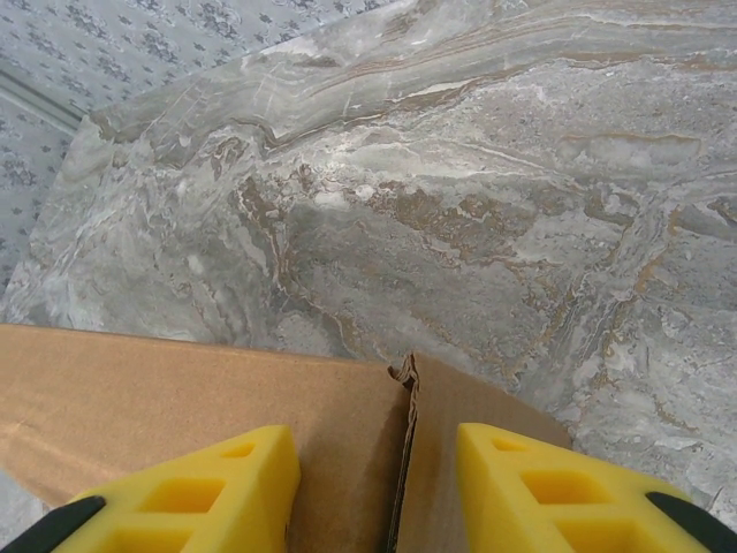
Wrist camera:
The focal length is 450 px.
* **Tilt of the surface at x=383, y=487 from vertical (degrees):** 28
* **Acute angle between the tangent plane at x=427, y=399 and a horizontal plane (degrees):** 83
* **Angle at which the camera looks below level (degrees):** 52
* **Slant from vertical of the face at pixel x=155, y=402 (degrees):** 78
